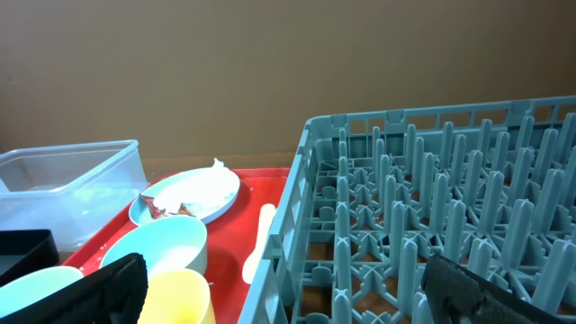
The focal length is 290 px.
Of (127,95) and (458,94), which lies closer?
(458,94)

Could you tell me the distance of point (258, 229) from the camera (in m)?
0.406

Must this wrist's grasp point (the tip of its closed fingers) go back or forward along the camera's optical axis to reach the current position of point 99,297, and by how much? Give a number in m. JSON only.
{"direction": "back", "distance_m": 0.024}

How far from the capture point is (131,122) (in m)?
0.706

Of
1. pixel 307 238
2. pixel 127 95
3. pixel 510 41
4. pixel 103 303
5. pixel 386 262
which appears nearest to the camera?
pixel 103 303

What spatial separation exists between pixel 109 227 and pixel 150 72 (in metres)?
0.353

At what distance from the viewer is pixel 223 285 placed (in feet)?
1.089

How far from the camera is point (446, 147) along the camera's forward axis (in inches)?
18.14

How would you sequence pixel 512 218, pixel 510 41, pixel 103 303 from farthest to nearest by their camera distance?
1. pixel 510 41
2. pixel 512 218
3. pixel 103 303

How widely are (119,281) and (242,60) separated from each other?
0.570m

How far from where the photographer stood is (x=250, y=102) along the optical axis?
63.0 cm

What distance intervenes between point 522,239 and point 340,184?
19.2 centimetres

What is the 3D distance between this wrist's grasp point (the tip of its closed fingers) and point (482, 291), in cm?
5.4

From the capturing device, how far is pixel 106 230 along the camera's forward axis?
44.8cm

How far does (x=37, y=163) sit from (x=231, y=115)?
1.360ft

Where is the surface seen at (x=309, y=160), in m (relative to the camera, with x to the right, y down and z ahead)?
(0.037, -0.001, 0.445)

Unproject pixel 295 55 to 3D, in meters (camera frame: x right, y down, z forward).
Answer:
(0.021, -0.208, 0.572)

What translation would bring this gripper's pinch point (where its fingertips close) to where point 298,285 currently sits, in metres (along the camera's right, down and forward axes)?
(0.014, 0.090, 0.197)

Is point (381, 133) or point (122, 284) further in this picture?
point (381, 133)

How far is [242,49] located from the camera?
1.919 ft

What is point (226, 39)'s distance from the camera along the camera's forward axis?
0.582 meters

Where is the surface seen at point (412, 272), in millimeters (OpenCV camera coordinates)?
(110, 96, 250)

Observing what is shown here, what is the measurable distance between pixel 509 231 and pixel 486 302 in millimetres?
267

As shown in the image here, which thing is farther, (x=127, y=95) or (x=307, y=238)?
(x=127, y=95)

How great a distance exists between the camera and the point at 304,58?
572mm

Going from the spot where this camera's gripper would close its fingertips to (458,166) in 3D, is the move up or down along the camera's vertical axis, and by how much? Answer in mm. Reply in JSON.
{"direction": "up", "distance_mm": 27}

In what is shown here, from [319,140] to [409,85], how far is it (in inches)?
8.18
